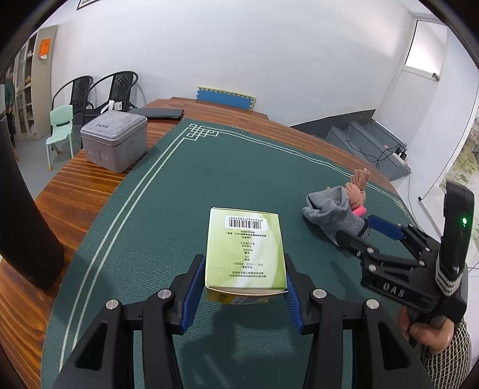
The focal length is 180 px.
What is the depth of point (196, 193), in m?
0.24
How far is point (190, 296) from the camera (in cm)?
7.6
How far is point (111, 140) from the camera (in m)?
0.19
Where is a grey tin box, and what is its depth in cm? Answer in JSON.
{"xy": [113, 138], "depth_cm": 19.3}
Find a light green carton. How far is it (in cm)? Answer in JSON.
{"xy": [245, 257], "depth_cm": 9.8}
